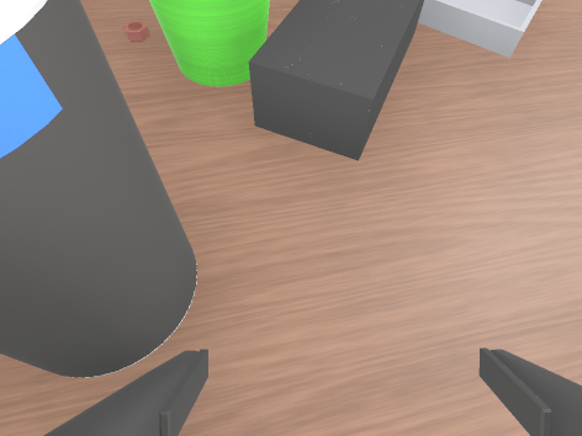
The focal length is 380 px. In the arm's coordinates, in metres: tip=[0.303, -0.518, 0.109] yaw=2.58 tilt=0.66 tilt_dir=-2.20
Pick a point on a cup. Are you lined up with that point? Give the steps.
Cup: at (211, 15)
Going straight down, the gripper lands at: (334, 379)
Offset right in the image ≈ -0.058 m
Offset up in the image ≈ 0.151 m
Image right, in the arm's axes = (cos(yaw), sin(yaw)) = (cos(2.58), sin(2.58)) = (-0.846, 0.533)
Image up, in the arm's axes = (-sin(yaw), cos(yaw)) = (-0.533, -0.846)
Move = offset right * image right + offset up * image up = -0.058 * (-0.846, 0.533) + 0.151 * (-0.533, -0.846) = (-0.031, -0.159) m
New position = tip + move = (0.303, -0.518) + (-0.031, -0.159) = (0.272, -0.677) m
Distance to move = sqrt((-0.031)^2 + (-0.159)^2) = 0.162 m
Lined up (within 0.02 m)? 0.162 >= 0.02, so no
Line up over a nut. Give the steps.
Nut: at (136, 31)
Going straight down, the gripper lands at: (334, 379)
Offset right in the image ≈ -0.118 m
Offset up in the image ≈ 0.196 m
Image right, in the arm's axes = (cos(yaw), sin(yaw)) = (cos(2.58), sin(2.58)) = (-0.846, 0.533)
Image up, in the arm's axes = (-sin(yaw), cos(yaw)) = (-0.533, -0.846)
Move = offset right * image right + offset up * image up = -0.118 * (-0.846, 0.533) + 0.196 * (-0.533, -0.846) = (-0.005, -0.229) m
New position = tip + move = (0.303, -0.518) + (-0.005, -0.229) = (0.298, -0.747) m
Distance to move = sqrt((-0.005)^2 + (-0.229)^2) = 0.229 m
Lined up before moving (within 0.02 m)? 0.229 >= 0.02, so no
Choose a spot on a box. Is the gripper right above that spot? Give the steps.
Box: at (338, 54)
Going straight down, the gripper lands at: (334, 379)
Offset right in the image ≈ 0.002 m
Offset up in the image ≈ 0.132 m
Image right, in the arm's axes = (cos(yaw), sin(yaw)) = (cos(2.58), sin(2.58)) = (-0.846, 0.533)
Image up, in the arm's axes = (-sin(yaw), cos(yaw)) = (-0.533, -0.846)
Move = offset right * image right + offset up * image up = 0.002 * (-0.846, 0.533) + 0.132 * (-0.533, -0.846) = (-0.072, -0.111) m
New position = tip + move = (0.303, -0.518) + (-0.072, -0.111) = (0.231, -0.629) m
Distance to move = sqrt((-0.072)^2 + (-0.111)^2) = 0.132 m
Lined up (within 0.02 m)? 0.132 >= 0.02, so no
